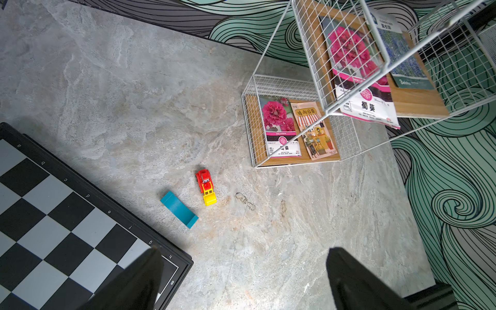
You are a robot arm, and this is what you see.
To measure how far the blue block at <179, 210> is from the gripper, holding the tape's zero end at the blue block at <179, 210>, which way would the tape run as seen from the camera, right or left? -> Right.
If the gripper slid straight sideways into the red-yellow toy vehicle at <204, 179>, which side of the red-yellow toy vehicle at <204, 179>, as the camera sees it, would not take the hit, right or left? -> Left.
